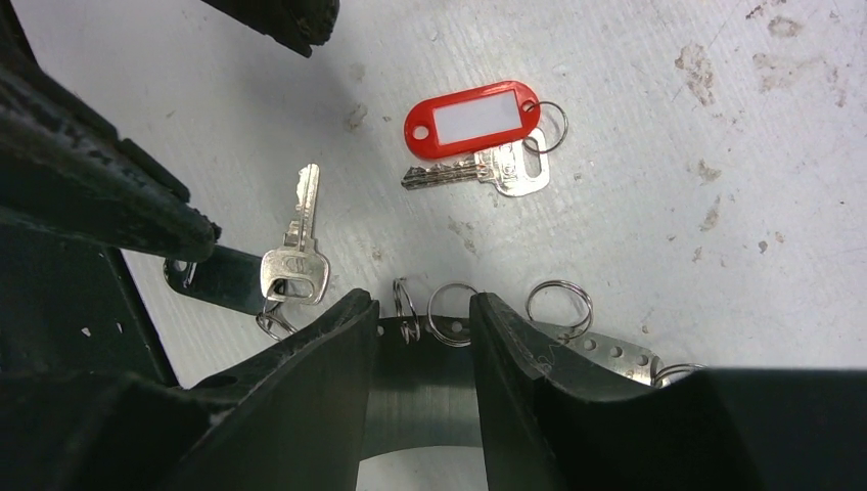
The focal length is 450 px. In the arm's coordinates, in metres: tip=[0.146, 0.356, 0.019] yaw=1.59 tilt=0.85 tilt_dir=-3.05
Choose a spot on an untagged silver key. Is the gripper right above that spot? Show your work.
Untagged silver key: at (293, 275)
Where the gripper would land: (426, 292)
Gap right in the picture ~ -0.050 m
Gap up in the picture ~ 0.006 m
Picture right, in the arm's axes = (cos(yaw), sin(yaw)) = (cos(1.59), sin(1.59)) = (-0.019, 1.000)
Picture up, in the arm's axes = (-sin(yaw), cos(yaw)) = (-1.000, -0.019)
Move = gap right * picture right + gap up * picture up = -0.050 * (-0.019, 1.000) + 0.006 * (-1.000, -0.019) = (-0.005, -0.050) m
New position = tip + move = (0.146, 0.356) + (-0.005, -0.050) = (0.141, 0.306) m
Distance to move = sqrt((-0.005)**2 + (-0.050)**2) = 0.050 m
Lined up (within 0.02 m)? 0.050 >= 0.02, so no
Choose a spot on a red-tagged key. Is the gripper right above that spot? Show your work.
Red-tagged key: at (473, 120)
Where the gripper would land: (426, 292)
Gap right in the picture ~ 0.018 m
Gap up in the picture ~ 0.062 m
Picture right, in the arm's axes = (cos(yaw), sin(yaw)) = (cos(1.59), sin(1.59)) = (-0.019, 1.000)
Picture up, in the arm's axes = (-sin(yaw), cos(yaw)) = (-1.000, -0.019)
Move = gap right * picture right + gap up * picture up = 0.018 * (-0.019, 1.000) + 0.062 * (-1.000, -0.019) = (-0.062, 0.017) m
New position = tip + move = (0.146, 0.356) + (-0.062, 0.017) = (0.084, 0.373) m
Distance to move = sqrt((-0.062)**2 + 0.017**2) = 0.064 m
Lined up (within 0.02 m)? 0.064 >= 0.02, so no
